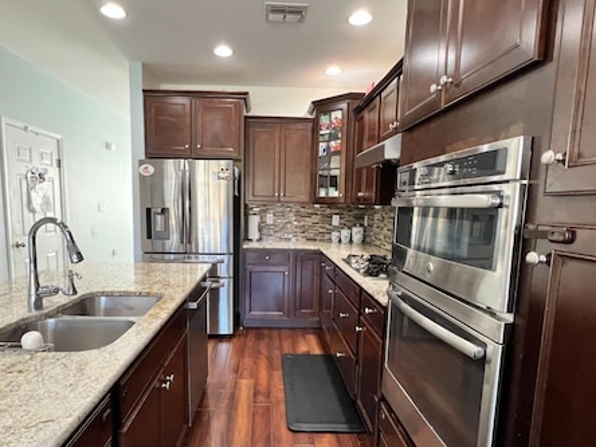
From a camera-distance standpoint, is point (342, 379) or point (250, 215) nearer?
point (342, 379)

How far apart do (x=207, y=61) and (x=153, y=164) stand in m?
1.12

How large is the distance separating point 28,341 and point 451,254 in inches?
55.7

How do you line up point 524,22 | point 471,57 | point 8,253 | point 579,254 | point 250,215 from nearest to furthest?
point 579,254 < point 524,22 < point 471,57 < point 8,253 < point 250,215

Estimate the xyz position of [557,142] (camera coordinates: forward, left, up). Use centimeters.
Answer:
(82, -55, 17)

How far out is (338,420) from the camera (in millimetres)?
2183

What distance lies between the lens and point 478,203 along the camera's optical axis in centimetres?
102

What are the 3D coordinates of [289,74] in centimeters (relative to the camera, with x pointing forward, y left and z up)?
(384, 11, 154)

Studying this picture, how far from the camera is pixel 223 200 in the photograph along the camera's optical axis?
341 cm

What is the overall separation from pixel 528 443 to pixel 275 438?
5.03 feet

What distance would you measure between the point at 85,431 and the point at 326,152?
3.45 m

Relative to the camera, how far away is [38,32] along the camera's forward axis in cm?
290

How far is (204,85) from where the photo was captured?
163 inches

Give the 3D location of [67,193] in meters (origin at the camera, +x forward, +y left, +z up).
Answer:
(4.27, 2.90, 0.36)

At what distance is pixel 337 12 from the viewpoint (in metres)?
2.64

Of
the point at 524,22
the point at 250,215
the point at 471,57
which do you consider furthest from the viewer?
the point at 250,215

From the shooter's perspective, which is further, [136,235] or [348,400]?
[136,235]

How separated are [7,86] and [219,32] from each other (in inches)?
83.0

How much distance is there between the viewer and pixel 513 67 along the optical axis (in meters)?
0.97

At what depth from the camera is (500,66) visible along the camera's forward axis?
3.35 feet

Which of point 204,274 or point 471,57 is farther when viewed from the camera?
point 204,274

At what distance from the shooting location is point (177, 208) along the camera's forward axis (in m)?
3.39

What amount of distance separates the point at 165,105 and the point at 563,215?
11.6ft
